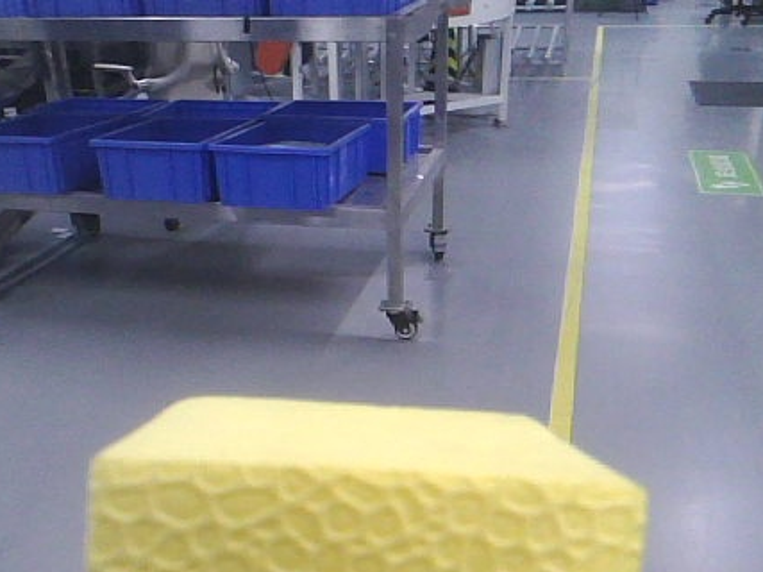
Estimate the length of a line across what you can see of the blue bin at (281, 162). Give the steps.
Real size ~ 43.6 cm
Edges: (214, 160), (364, 166)
Size in the image = sqrt((364 - 214)**2 + (166 - 160)**2) = 150 px
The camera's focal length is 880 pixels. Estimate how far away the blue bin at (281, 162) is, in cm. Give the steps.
Distance from the camera = focal length * real size / size in the image = 880 * 43.6 / 150 = 255.8 cm
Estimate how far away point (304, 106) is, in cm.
283.8
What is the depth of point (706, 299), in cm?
269.4
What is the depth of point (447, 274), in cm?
295.0
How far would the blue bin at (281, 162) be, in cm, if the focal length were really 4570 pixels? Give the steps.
Distance from the camera = focal length * real size / size in the image = 4570 * 43.6 / 150 = 1328.3 cm
